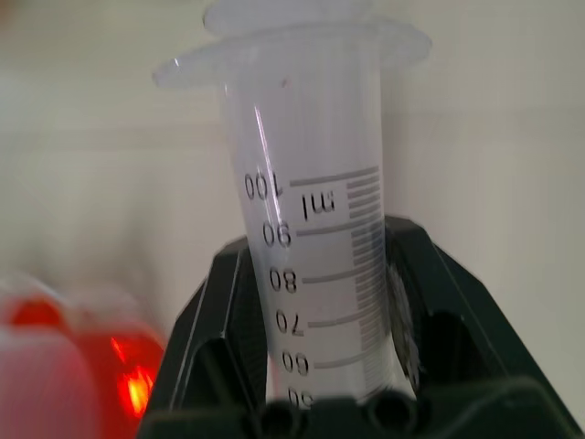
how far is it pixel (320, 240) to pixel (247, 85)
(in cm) 3.4 centimeters or so.
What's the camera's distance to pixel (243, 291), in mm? Somewhere near 71 millimeters.
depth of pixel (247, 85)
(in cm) Pixel (247, 85) sits about 7.0 centimeters away.
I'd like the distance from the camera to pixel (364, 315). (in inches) Depth: 3.2 inches.
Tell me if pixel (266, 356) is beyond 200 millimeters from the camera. nope
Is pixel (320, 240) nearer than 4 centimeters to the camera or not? nope
